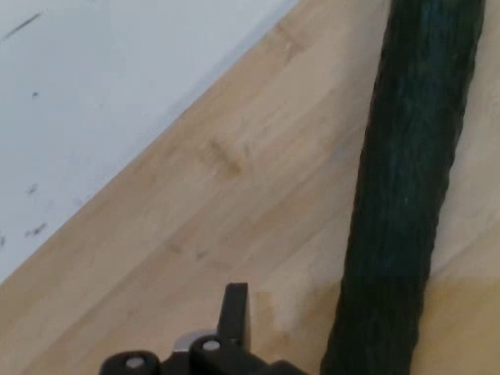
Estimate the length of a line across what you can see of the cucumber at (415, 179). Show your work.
True span ≈ 3.8 cm
Edges: (360, 169), (447, 186)
Span in pixels = sqrt((447 - 360)^2 + (186 - 169)^2) = 89 px
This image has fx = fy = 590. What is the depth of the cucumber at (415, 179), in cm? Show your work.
Depth = focal length * true span / span in pixels = 590 * 3.8 / 89 = 25.2 cm
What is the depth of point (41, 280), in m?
0.328
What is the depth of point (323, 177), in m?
0.295
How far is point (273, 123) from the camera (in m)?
0.305
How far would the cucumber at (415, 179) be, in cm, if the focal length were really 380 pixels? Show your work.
Depth = focal length * true span / span in pixels = 380 * 3.8 / 89 = 16.2 cm
